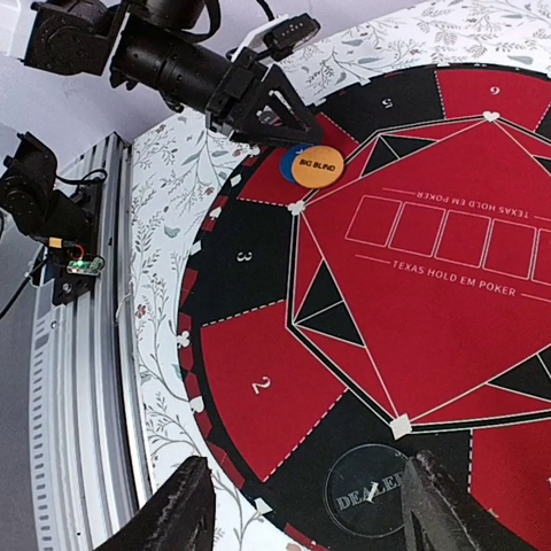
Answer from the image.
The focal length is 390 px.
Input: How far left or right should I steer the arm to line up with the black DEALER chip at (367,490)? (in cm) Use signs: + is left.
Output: -3.9
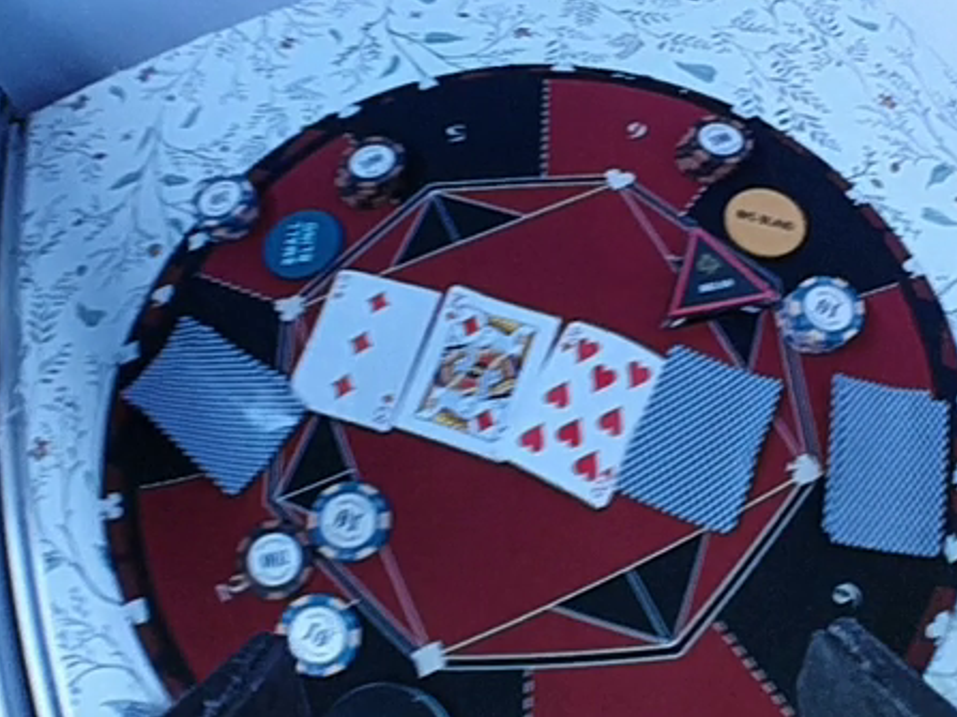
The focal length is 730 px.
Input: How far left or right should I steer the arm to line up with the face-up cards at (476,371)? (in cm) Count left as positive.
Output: 3.4
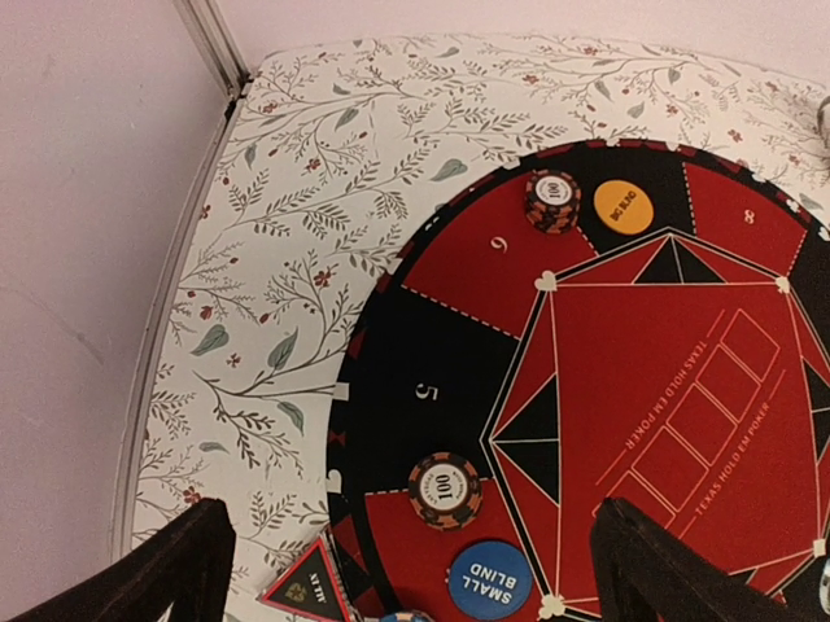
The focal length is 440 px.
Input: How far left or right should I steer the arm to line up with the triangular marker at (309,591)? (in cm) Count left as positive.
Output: 6.1
